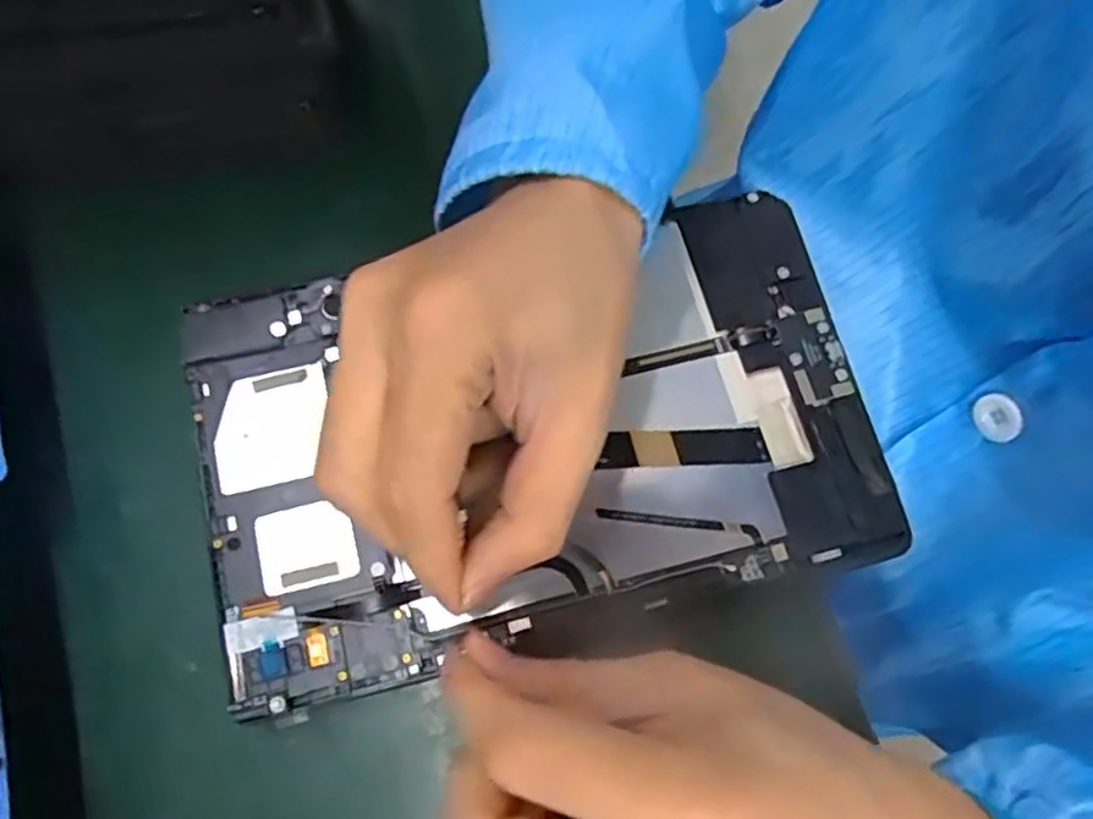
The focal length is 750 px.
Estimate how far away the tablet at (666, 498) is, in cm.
27.9
